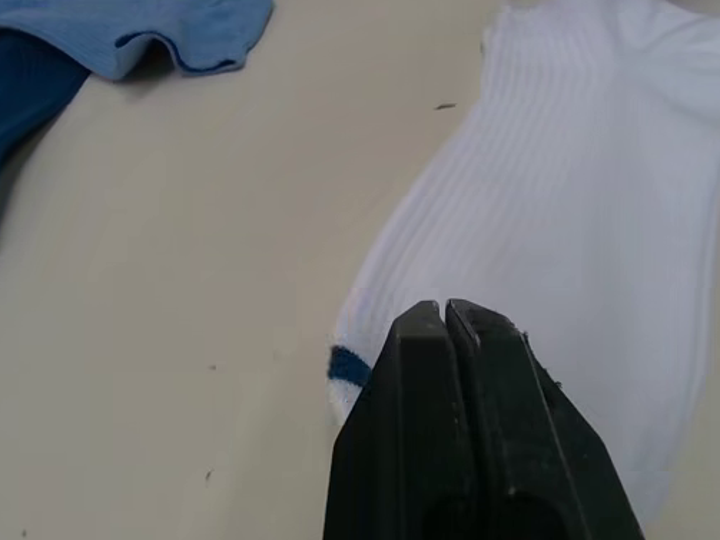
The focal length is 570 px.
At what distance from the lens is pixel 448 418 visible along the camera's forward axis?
0.063 m

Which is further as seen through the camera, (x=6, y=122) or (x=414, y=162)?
(x=6, y=122)

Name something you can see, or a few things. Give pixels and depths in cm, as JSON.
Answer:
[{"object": "cuff", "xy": [347, 363], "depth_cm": 12.5}]

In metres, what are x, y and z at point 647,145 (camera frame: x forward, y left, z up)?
(0.161, -0.085, 0.037)

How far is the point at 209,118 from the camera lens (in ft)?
0.768

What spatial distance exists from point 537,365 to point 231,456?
0.087m

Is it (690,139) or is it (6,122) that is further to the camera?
(6,122)

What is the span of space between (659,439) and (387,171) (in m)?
0.113

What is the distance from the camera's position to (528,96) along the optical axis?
18.7 cm

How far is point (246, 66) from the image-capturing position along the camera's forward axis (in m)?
0.256

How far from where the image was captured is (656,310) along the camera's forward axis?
0.424 ft

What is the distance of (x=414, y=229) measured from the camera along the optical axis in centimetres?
15.8

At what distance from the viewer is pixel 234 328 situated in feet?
0.519

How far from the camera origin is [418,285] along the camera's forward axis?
5.66 inches

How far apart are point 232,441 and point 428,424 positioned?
0.086 metres

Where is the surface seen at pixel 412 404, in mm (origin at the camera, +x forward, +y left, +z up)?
(65, -6, -15)

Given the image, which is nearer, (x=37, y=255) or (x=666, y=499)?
(x=666, y=499)

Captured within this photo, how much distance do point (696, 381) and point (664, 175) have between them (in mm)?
63
